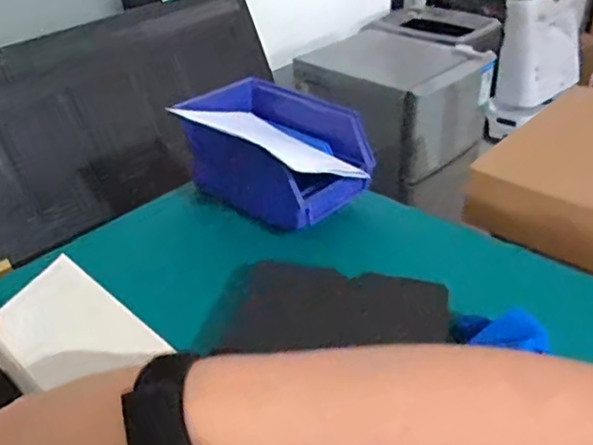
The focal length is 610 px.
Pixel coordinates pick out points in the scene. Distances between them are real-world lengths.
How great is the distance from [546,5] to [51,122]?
1782 mm

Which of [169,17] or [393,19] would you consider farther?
[393,19]

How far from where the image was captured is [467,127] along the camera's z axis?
1431 millimetres

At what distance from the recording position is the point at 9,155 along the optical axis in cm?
97.3

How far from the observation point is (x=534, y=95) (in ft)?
7.291

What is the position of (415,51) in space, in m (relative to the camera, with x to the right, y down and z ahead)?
(0.281, -0.404, 1.442)

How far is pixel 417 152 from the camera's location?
1399mm

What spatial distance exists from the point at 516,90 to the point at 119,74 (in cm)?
159.9

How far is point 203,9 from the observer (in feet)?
4.080

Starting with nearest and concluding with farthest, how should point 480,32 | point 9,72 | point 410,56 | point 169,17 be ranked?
1. point 9,72
2. point 169,17
3. point 410,56
4. point 480,32

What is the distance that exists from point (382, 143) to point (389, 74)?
161 mm

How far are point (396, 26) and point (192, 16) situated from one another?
645mm

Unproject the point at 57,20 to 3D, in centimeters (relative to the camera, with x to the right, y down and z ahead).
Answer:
(-53.0, -44.8, 135.0)

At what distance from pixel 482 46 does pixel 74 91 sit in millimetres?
1067

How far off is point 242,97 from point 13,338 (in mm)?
511

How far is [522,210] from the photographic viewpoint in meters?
0.786

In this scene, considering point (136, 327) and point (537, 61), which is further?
point (537, 61)

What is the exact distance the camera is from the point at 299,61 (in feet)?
4.758

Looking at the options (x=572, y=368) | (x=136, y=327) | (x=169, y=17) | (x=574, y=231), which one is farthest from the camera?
(x=169, y=17)

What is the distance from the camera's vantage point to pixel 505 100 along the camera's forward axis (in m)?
2.291

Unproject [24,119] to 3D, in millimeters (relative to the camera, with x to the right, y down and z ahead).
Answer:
(-450, -170, 1008)

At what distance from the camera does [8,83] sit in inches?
39.01

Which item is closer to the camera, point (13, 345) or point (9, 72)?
point (13, 345)
